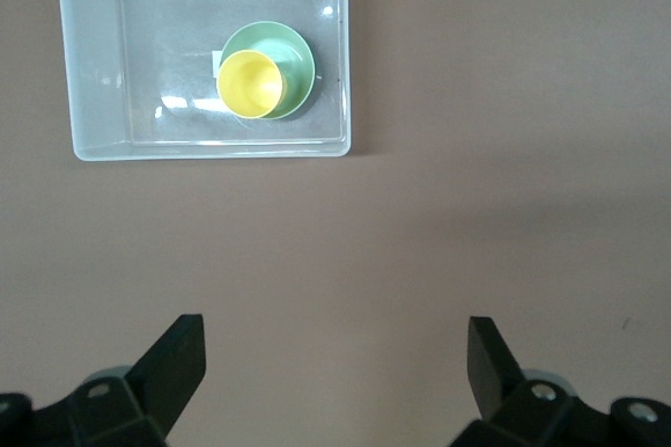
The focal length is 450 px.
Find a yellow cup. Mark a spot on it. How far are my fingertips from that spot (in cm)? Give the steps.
Where the fingertips would meet: pixel (336, 343), depth ≈ 16.4 cm
Yellow cup: pixel (251, 85), depth ≈ 51.5 cm
Forward = object depth − fingertip depth = 51.5 − 16.4 = 35.1 cm
Right of the fingertips ≈ -12.0 cm
Down from the fingertips ≈ -16.4 cm
Distance = √(forward² + right² + down²) = √(35.1² + (-12.0)² + (-16.4)²) = 40.6 cm
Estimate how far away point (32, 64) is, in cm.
59.9
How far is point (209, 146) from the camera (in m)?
0.610
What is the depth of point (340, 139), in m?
0.602
